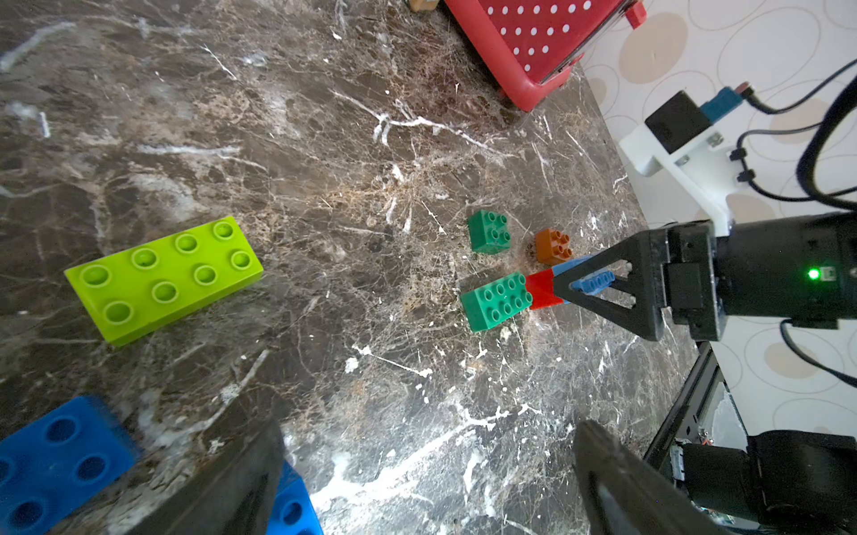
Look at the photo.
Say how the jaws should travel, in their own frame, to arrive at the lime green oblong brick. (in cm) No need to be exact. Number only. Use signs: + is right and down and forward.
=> [-12, -2, 5]
